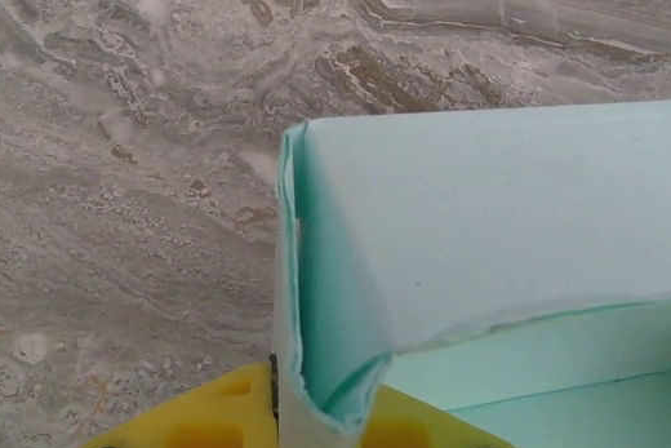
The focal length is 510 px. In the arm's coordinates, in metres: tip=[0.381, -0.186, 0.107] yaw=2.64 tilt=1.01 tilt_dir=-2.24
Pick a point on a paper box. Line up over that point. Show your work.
Paper box: pixel (492, 264)
Going straight down, the gripper lands at: (297, 398)
Error right in the image ≈ 0.007 m
Error up in the image ≈ 0.004 m
Image right, in the arm's axes = (cos(yaw), sin(yaw)) = (cos(2.64), sin(2.64)) = (-0.877, 0.481)
Image up, in the arm's axes = (-sin(yaw), cos(yaw)) = (-0.481, -0.877)
Move = error right × image right + error up × image up = 0.007 × (-0.877, 0.481) + 0.004 × (-0.481, -0.877) = (-0.008, 0.000) m
Target = tip + move = (0.381, -0.186) + (-0.008, 0.000) = (0.373, -0.186) m
Length of the move = √((-0.008)² + 0.000²) = 0.008 m
Lined up before the move (within 0.02 m)? 0.008 < 0.02, so yes
